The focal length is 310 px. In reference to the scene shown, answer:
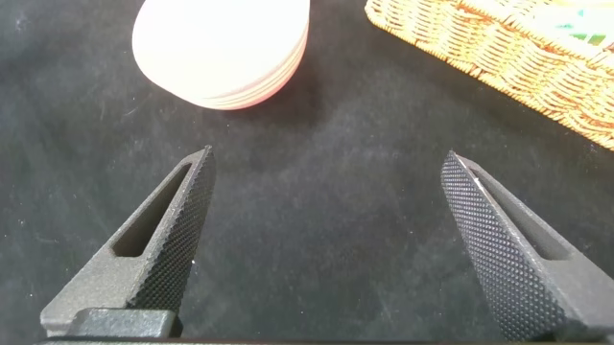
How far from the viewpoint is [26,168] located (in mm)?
326

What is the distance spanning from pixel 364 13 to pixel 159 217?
29.7 cm

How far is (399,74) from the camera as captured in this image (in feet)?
0.919

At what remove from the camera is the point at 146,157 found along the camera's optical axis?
303 millimetres

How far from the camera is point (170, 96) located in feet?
1.060

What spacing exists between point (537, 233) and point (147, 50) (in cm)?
28.5

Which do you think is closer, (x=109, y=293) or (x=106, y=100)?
(x=109, y=293)

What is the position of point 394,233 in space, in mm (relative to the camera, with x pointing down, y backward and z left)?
(44, -236, -68)

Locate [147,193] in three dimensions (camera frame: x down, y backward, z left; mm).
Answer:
(16, -289, 147)

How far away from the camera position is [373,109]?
274mm

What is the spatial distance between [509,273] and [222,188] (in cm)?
23.1

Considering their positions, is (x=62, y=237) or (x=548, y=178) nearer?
(x=548, y=178)

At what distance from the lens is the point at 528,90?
236mm

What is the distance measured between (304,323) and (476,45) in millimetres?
249

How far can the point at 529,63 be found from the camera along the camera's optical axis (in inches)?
8.61

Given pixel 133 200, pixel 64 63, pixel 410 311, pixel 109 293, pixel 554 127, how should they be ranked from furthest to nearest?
pixel 64 63
pixel 133 200
pixel 554 127
pixel 410 311
pixel 109 293

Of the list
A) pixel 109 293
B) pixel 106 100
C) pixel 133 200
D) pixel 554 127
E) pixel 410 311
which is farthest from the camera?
pixel 106 100

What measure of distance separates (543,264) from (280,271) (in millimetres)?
190

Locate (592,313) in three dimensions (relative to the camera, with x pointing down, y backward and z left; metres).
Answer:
(0.030, -0.067, -0.063)

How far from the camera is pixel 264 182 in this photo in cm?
27.1

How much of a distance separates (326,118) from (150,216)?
209 millimetres

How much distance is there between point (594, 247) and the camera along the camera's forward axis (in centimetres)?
20.7

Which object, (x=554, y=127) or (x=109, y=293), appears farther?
(x=554, y=127)
